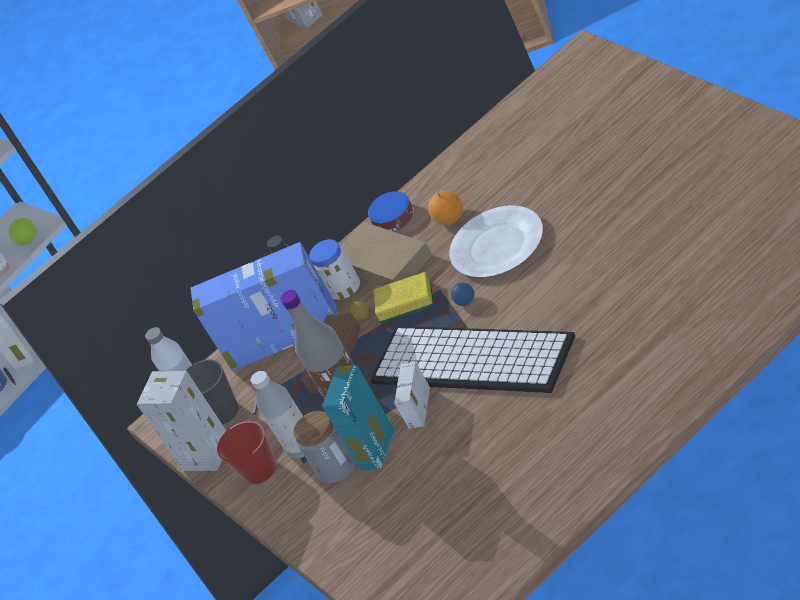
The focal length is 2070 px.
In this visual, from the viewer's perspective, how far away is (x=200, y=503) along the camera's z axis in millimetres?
4432

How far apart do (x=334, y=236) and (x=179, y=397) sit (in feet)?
2.846

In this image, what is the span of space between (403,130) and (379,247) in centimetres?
54.5

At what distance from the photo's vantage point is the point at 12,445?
5.321 m

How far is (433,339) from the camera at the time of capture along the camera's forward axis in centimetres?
370.4

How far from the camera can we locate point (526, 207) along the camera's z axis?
3.886m

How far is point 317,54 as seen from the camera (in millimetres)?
4175

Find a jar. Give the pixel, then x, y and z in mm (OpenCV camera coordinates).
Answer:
[334, 269], at (-121, -57, 3843)

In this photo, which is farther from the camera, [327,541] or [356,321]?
[356,321]

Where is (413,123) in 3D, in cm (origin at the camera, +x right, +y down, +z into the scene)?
(2.9, -37.4, 439.6)

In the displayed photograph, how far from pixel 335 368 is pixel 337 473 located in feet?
0.589

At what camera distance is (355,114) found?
4292 mm

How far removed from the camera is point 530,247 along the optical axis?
12.415 feet

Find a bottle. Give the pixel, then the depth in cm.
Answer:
(278,411), 356.7 cm

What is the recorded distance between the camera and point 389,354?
3.720 metres

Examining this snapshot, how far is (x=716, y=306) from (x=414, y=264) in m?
0.619

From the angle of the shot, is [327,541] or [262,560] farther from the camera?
[262,560]

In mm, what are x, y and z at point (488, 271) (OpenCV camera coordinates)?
(161, -52, 3783)

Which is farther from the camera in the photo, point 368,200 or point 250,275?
point 368,200
